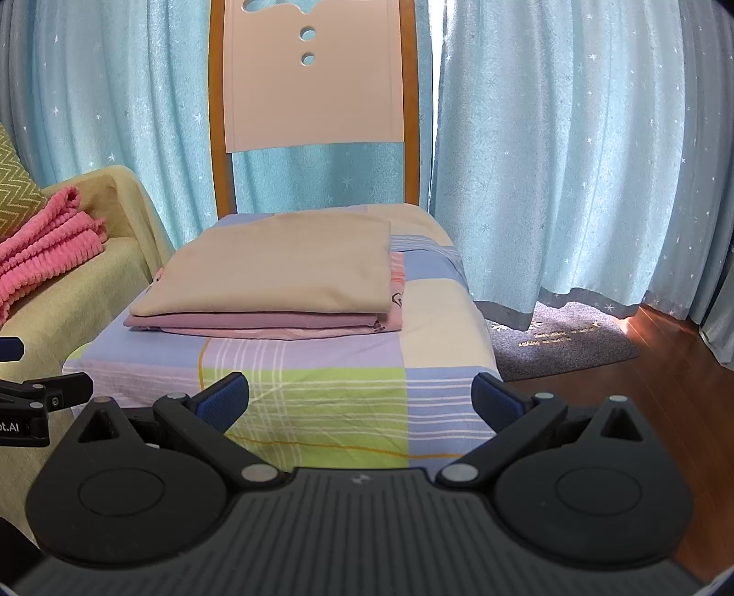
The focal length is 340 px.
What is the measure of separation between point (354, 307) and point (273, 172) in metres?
0.55

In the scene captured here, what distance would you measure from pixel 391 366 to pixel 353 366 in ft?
0.07

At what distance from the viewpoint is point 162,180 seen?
56.0 cm

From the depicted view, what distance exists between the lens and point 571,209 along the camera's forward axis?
2.150 ft

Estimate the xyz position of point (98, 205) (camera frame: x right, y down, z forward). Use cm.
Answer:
(-52.3, -19.4, 50.1)

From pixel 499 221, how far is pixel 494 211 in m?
0.02

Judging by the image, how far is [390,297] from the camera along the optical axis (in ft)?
0.64

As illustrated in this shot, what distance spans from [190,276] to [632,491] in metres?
0.26

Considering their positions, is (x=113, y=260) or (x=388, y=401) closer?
(x=388, y=401)

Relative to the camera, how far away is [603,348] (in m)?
0.70

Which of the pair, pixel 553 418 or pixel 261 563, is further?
pixel 553 418

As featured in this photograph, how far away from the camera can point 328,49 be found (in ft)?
1.12

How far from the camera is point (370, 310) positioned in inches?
7.58

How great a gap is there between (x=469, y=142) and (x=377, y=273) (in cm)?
45.6

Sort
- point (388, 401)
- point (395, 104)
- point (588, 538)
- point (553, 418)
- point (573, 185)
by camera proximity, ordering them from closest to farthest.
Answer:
1. point (588, 538)
2. point (553, 418)
3. point (388, 401)
4. point (395, 104)
5. point (573, 185)

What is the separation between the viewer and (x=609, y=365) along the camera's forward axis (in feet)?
2.15

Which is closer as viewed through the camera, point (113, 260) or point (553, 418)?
point (553, 418)

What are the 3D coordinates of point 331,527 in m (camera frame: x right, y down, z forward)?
(-0.005, 0.034, 0.044)

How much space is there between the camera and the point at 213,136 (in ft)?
1.28

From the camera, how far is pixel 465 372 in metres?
0.17

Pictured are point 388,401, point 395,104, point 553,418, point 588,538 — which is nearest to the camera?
point 588,538

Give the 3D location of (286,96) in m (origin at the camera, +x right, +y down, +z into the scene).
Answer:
(-0.103, -0.269, 0.376)

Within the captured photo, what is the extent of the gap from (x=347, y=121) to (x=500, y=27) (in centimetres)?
35.8
